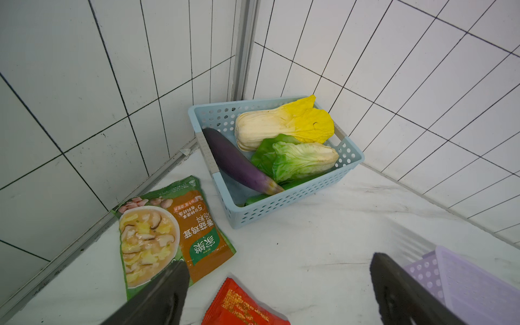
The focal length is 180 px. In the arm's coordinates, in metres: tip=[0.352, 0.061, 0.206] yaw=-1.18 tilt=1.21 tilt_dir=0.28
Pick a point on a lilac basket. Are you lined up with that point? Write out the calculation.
Lilac basket: pixel (474, 293)
Where the gripper would land, going straight down: (225, 305)
Offset right in the image ≈ 0.404 m
Offset up in the image ≈ 0.022 m
Image right, in the arm's axes = (cos(yaw), sin(yaw)) = (cos(-1.18), sin(-1.18)) = (0.381, -0.925)
Image up, in the arm's axes = (-sin(yaw), cos(yaw)) = (0.925, 0.381)
Move = offset right × image right + offset up × image up = 0.404 × (0.381, -0.925) + 0.022 × (0.925, 0.381) = (0.174, -0.365) m
New position = tip + move = (0.352, 0.061) + (0.174, -0.365) = (0.526, -0.304) m
Length of the move = √(0.174² + (-0.365)²) = 0.404 m
Lined up (within 0.02 m)? 0.404 ≥ 0.02, so no
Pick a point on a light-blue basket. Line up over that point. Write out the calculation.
Light-blue basket: pixel (217, 115)
Where the gripper would land, going straight down: (225, 305)
Offset right in the image ≈ -0.064 m
Offset up in the image ≈ 0.273 m
Image right, in the arm's axes = (cos(yaw), sin(yaw)) = (cos(-1.18), sin(-1.18)) = (0.381, -0.925)
Image up, in the arm's axes = (-sin(yaw), cos(yaw)) = (0.925, 0.381)
Move = offset right × image right + offset up × image up = -0.064 × (0.381, -0.925) + 0.273 × (0.925, 0.381) = (0.228, 0.163) m
New position = tip + move = (0.352, 0.061) + (0.228, 0.163) = (0.580, 0.224) m
Length of the move = √(0.228² + 0.163²) = 0.280 m
Lined up to begin with (within 0.02 m)? 0.280 ≥ 0.02, so no
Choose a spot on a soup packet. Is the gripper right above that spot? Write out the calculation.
Soup packet: pixel (168, 229)
Where the gripper would land, going straight down: (225, 305)
Offset right in the image ≈ -0.090 m
Offset up in the image ≈ 0.077 m
Image right, in the arm's axes = (cos(yaw), sin(yaw)) = (cos(-1.18), sin(-1.18)) = (0.381, -0.925)
Image up, in the arm's axes = (-sin(yaw), cos(yaw)) = (0.925, 0.381)
Move = offset right × image right + offset up × image up = -0.090 × (0.381, -0.925) + 0.077 × (0.925, 0.381) = (0.037, 0.113) m
New position = tip + move = (0.352, 0.061) + (0.037, 0.113) = (0.389, 0.174) m
Length of the move = √(0.037² + 0.113²) = 0.119 m
Lined up (within 0.02 m)? 0.119 ≥ 0.02, so no
